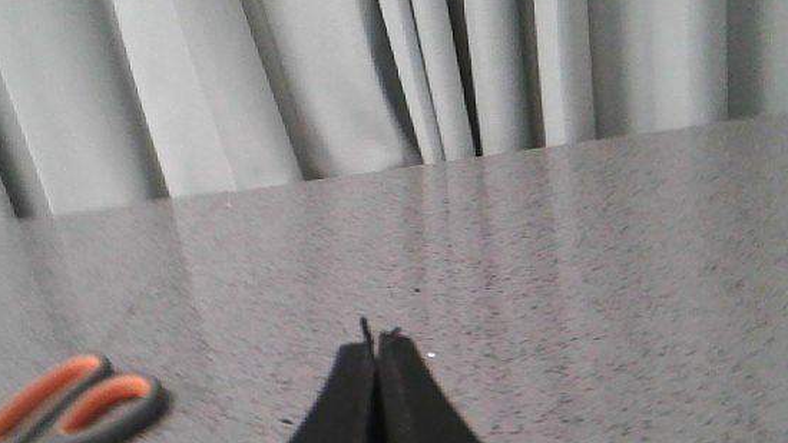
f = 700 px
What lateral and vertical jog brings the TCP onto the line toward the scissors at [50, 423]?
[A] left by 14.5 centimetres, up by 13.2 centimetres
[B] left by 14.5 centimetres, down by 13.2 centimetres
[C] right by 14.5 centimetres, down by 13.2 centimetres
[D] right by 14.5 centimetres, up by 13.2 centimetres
B
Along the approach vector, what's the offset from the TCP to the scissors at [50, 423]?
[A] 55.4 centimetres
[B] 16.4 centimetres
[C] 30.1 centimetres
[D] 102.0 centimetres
B
